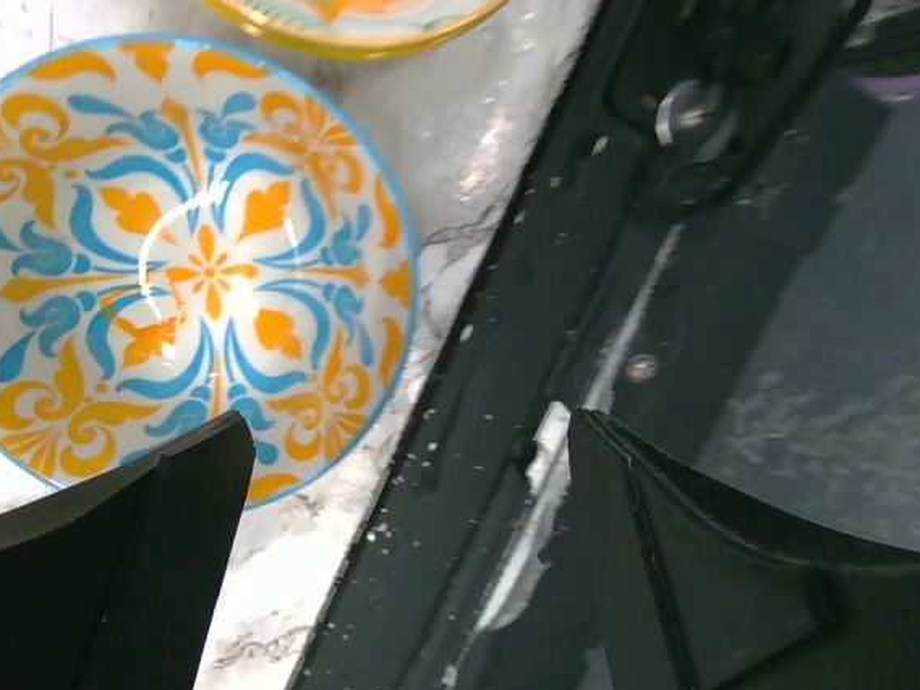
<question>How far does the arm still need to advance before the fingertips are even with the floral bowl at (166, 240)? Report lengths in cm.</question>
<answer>7.0cm.</answer>
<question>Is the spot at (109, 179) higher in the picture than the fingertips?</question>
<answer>Yes.</answer>
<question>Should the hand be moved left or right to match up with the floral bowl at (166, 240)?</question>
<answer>Left.</answer>
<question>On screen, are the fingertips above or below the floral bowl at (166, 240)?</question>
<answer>Below.</answer>
